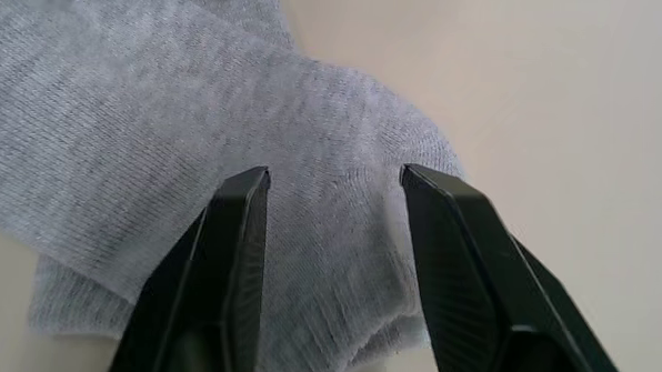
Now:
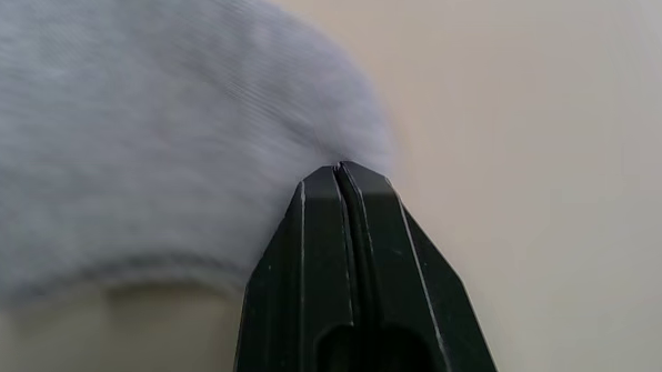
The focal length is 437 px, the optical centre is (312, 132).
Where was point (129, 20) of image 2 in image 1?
[244, 102]
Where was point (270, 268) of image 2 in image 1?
on the gripper
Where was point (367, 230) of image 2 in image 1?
on the gripper
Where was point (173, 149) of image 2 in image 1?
hidden
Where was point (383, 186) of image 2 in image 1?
on the gripper
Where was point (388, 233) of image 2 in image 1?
on the gripper
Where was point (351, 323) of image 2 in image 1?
on the gripper
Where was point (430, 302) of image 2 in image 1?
on the gripper
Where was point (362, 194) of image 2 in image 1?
on the gripper
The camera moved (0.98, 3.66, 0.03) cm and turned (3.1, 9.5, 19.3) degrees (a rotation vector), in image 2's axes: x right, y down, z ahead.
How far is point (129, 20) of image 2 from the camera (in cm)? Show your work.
Match in image 1: (244, 102)
Lens distortion: small
Without the rotation = (244, 102) rotated by (-3.1, -9.5, -19.3) degrees = (166, 162)
Parallax in y = 162 - 20 = 142 px
Pixels from centre = 162 - 132 = 30 px
Depth = (focal length × move down - pixels from centre × move ahead) / parallax = (437 × 3.66 - 30 × 0.03) / 142 = (1599.42 - 0.9) / 142 = 1598.52 / 142 = 11.3 cm
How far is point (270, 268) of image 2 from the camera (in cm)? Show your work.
Match in image 1: it moves with the camera, so can't triangulate
Depth ≈ 6.4 cm
